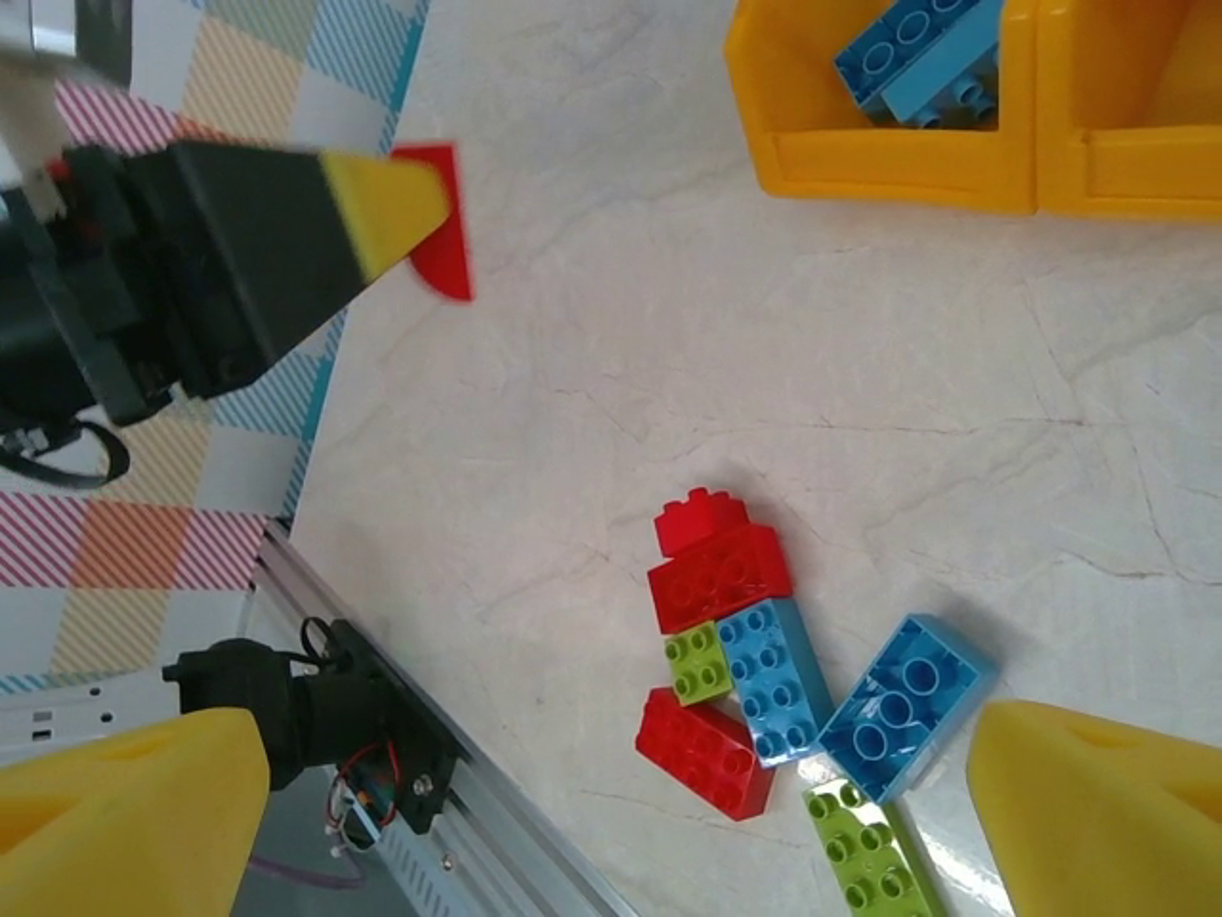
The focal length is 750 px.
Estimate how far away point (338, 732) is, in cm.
50.5
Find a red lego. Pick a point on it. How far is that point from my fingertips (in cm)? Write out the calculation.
Where the fingertips would meet: pixel (614, 744), depth ~ 9.3 cm
Red lego: pixel (701, 746), depth ~ 33.2 cm
Ahead = object depth - fingertip depth = 33.2 - 9.3 = 23.9 cm
Right of the fingertips ~ 4.3 cm
Down from the fingertips ~ 9.1 cm
Total distance = sqrt(ahead**2 + right**2 + down**2) = sqrt(23.9**2 + 4.3**2 + 9.1**2) = 25.9 cm
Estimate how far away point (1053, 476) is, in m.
0.263
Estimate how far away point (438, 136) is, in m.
0.633
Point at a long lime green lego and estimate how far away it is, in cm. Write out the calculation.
Location: (884, 879)
Opposite edges: (834, 870), (912, 837)
Size in the image = sqrt((912 - 834)**2 + (870 - 837)**2) = 85 px
Actual size ~ 3.3 cm
Distance = focal length * actual size / size in the image = 750 * 3.3 / 85 = 29.1 cm
